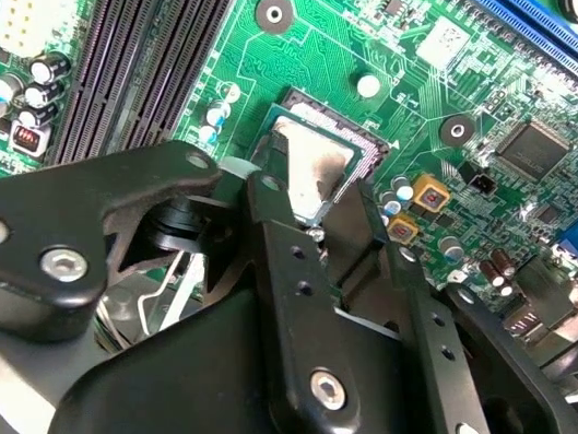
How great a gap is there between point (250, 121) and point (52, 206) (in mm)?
93

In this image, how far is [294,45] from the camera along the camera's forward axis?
14.1 centimetres

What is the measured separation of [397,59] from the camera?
14.2 centimetres

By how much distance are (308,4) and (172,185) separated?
77 millimetres

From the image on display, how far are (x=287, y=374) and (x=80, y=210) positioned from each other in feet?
0.146

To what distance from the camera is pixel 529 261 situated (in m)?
0.182

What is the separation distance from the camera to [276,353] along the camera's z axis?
68mm

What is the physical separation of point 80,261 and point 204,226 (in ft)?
0.145

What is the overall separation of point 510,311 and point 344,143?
11.4cm

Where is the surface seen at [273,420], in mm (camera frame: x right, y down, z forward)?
(-2, 30, 62)

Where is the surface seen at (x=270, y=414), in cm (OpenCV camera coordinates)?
(-0.3, 2.9, 6.3)

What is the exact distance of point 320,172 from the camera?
158mm

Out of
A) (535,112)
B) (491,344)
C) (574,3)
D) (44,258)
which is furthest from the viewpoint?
(535,112)

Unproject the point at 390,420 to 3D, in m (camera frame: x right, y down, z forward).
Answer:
(0.017, 0.035, 0.074)

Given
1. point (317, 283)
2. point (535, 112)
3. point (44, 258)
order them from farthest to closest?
1. point (535, 112)
2. point (317, 283)
3. point (44, 258)

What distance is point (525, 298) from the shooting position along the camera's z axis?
190mm

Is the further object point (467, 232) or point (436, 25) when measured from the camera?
point (467, 232)

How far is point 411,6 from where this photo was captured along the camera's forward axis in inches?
5.26

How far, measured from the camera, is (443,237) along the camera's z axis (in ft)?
0.586

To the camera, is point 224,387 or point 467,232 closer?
point 224,387

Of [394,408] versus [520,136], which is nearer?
[394,408]

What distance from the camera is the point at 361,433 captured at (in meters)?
0.068

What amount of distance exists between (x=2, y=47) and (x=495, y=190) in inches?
6.93
